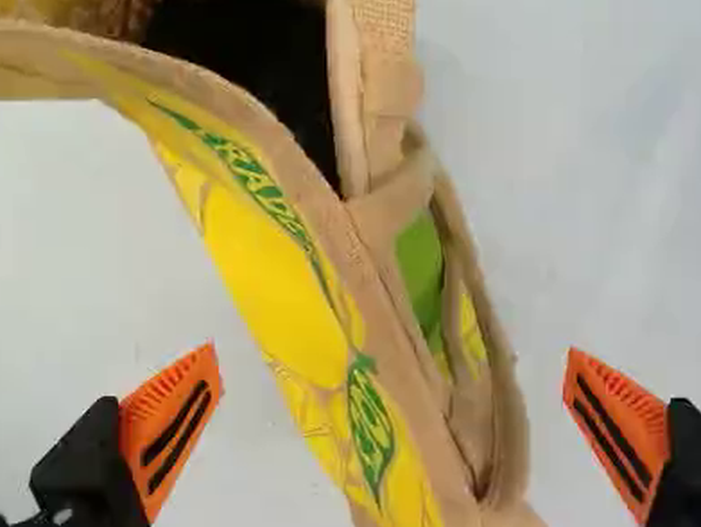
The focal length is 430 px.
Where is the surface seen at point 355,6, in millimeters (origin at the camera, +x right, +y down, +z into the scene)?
(2, -79, 133)

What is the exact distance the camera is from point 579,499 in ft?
1.642

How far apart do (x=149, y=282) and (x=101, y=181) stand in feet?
0.341

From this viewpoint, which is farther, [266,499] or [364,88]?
[266,499]

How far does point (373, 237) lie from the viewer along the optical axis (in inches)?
5.94

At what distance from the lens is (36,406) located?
458 mm

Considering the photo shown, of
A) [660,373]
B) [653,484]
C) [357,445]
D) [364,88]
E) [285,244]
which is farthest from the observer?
[660,373]

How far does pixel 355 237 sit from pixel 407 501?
0.590ft

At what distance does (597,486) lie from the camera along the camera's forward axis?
0.499 m

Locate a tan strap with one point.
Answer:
[513,402]

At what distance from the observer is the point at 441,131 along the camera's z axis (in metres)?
0.430

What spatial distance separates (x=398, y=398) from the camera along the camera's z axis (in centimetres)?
18.0

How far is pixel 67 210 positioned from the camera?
1.421 ft

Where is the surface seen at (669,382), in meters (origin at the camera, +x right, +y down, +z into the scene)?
(0.391, 0.147, 0.484)

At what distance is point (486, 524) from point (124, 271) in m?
0.399

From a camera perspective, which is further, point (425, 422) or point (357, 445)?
point (357, 445)

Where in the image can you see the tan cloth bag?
(334, 332)

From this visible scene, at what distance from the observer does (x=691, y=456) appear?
10.7 centimetres

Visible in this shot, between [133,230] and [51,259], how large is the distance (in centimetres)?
8.2
